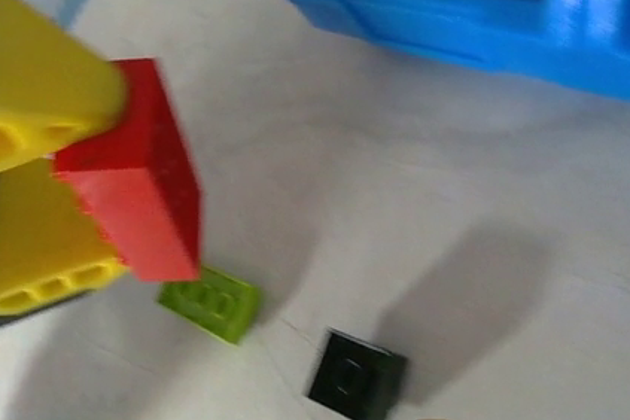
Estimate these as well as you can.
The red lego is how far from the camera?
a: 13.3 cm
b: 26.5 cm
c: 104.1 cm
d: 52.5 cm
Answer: a: 13.3 cm
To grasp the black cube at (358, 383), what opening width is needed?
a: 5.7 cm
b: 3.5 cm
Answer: b: 3.5 cm
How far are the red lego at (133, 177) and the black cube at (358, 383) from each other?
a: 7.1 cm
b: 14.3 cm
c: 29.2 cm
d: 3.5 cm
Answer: b: 14.3 cm
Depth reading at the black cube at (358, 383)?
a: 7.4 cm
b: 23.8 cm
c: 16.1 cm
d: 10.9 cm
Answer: b: 23.8 cm
